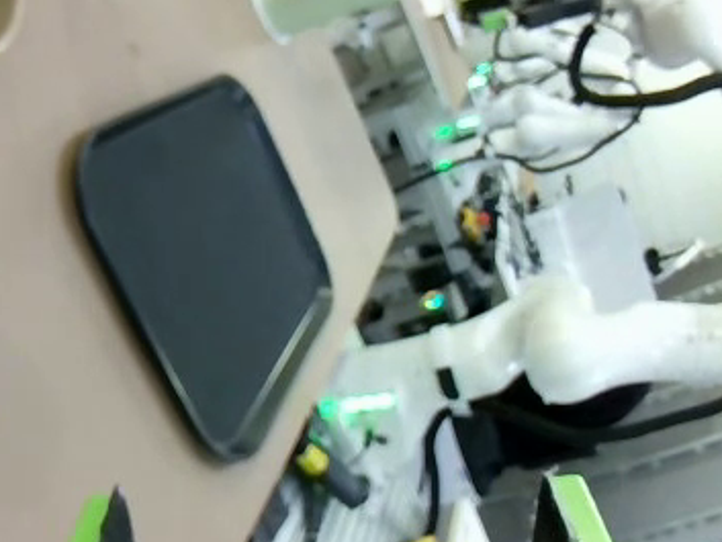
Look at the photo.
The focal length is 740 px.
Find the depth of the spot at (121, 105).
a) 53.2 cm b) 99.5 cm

a

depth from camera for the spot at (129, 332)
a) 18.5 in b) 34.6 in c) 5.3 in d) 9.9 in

a

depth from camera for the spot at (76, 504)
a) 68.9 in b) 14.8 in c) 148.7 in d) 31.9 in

b

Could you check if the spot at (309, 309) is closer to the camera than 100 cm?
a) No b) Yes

b

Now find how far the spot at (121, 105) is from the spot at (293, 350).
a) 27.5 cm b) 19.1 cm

a

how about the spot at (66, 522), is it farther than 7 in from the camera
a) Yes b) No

a

